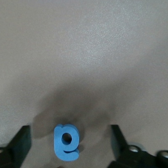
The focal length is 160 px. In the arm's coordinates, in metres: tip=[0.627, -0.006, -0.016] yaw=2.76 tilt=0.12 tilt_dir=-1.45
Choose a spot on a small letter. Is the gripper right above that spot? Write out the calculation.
Small letter: at (67, 142)
Spot straight below the gripper: (70, 129)
Gap right in the picture ≈ -0.003 m
Gap up in the picture ≈ -0.009 m
Picture right, in the arm's axes = (cos(yaw), sin(yaw)) = (cos(2.76), sin(2.76)) = (-0.928, 0.372)
Picture up, in the arm's axes = (-sin(yaw), cos(yaw)) = (-0.372, -0.928)
Move = gap right × picture right + gap up × picture up = -0.003 × (-0.928, 0.372) + (-0.009) × (-0.372, -0.928) = (0.006, 0.007) m
Target = tip + move = (0.627, -0.006) + (0.006, 0.007) = (0.633, 0.001) m
Distance to move = √(0.006² + 0.007²) = 0.009 m
Lined up (within 0.02 m)? 0.009 < 0.02, so yes
